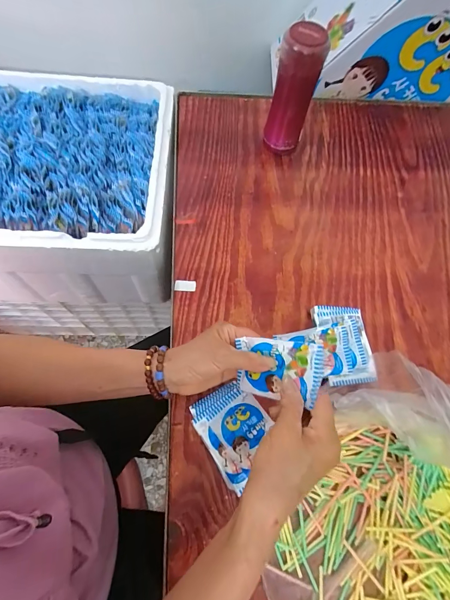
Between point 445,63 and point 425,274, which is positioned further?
point 445,63

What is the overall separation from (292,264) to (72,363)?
347 millimetres

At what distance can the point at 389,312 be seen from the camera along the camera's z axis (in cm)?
48.5

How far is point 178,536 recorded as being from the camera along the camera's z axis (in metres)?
0.360

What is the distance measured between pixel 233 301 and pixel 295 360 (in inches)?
7.11

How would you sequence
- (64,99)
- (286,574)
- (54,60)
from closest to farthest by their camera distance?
(286,574)
(64,99)
(54,60)

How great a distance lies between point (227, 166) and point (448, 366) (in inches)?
19.47

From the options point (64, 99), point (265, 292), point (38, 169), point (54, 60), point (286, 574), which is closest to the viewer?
point (286, 574)

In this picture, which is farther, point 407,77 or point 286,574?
point 407,77

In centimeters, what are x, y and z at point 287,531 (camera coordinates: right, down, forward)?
(7.3, 27.1, 36.0)

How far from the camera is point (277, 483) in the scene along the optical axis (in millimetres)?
256

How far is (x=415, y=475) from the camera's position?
378mm

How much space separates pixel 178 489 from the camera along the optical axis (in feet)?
1.248

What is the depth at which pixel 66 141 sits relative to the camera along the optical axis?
0.583 metres

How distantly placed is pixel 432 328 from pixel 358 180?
29.6cm

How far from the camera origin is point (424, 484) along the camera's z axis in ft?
1.217

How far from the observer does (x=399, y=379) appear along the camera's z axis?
0.394 metres

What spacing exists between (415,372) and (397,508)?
0.171m

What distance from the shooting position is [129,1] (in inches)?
22.67

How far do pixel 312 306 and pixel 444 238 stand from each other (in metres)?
0.287

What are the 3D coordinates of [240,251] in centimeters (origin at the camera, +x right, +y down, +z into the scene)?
(2.6, -8.0, 51.2)

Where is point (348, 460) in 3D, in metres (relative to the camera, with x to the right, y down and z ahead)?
(0.158, 0.205, 0.393)
